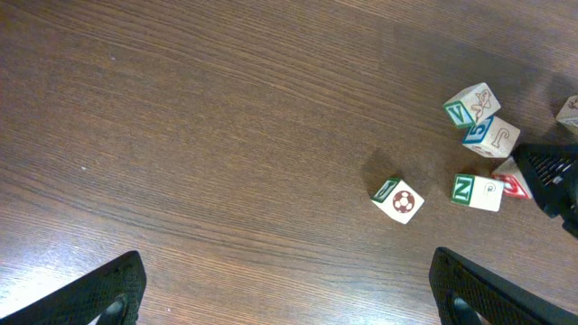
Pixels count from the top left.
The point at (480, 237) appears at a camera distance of 0.309 meters.
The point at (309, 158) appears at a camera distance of 0.294 meters.
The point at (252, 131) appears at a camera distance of 0.289 meters.
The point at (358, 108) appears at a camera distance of 0.297 meters.
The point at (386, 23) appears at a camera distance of 0.299 meters.
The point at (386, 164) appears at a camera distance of 0.300 meters.
